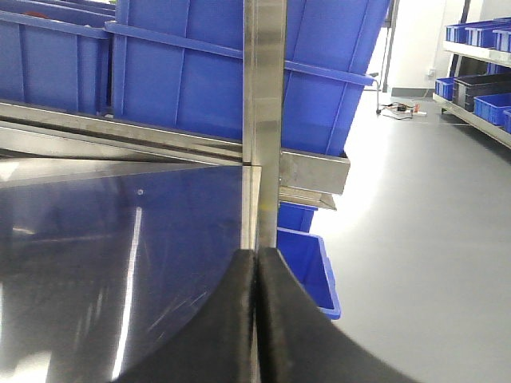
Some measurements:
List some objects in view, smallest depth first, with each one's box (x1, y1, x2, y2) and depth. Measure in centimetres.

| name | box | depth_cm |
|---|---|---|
| blue plastic bin | [106, 0, 389, 156] | 70.5 |
| blue plastic bin | [0, 0, 112, 114] | 70.5 |
| metal shelf | [0, 102, 350, 209] | 74.2 |
| blue plastic bin | [277, 229, 341, 319] | 123.8 |
| blue plastic bin | [278, 203, 318, 232] | 136.9 |

